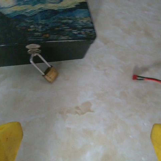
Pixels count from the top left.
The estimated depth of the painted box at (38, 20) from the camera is 24.2 centimetres.
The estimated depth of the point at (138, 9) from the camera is 44.4 centimetres.
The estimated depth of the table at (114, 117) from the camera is 30.8 centimetres.
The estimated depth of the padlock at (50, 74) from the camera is 28.3 centimetres.
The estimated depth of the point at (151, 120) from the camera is 32.7 centimetres.
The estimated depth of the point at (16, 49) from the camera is 23.3 centimetres.
